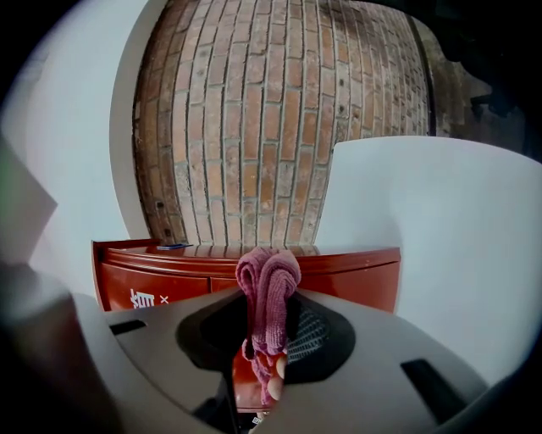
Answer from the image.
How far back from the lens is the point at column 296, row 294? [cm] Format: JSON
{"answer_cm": 8.6}
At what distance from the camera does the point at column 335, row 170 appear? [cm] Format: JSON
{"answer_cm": 38.2}
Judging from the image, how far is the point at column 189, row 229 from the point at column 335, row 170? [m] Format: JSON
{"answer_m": 0.583}
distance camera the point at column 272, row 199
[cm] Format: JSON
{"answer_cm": 44.3}
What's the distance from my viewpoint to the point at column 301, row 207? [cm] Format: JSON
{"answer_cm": 46.3}
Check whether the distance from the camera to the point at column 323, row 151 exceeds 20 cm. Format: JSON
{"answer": true}
